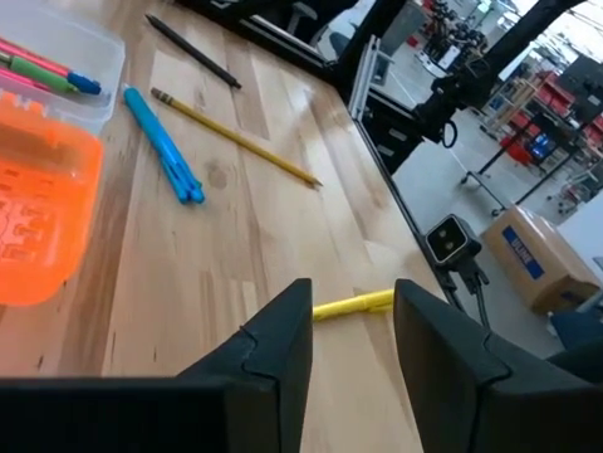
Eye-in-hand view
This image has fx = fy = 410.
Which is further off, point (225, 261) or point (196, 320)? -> point (225, 261)
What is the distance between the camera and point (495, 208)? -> ~367.5 cm
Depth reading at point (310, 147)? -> ~50.8 cm
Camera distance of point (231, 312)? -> ~25.8 cm
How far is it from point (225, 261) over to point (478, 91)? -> ~72.2 cm
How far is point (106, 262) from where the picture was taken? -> ~23.6 cm
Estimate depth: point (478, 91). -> ~80.3 cm
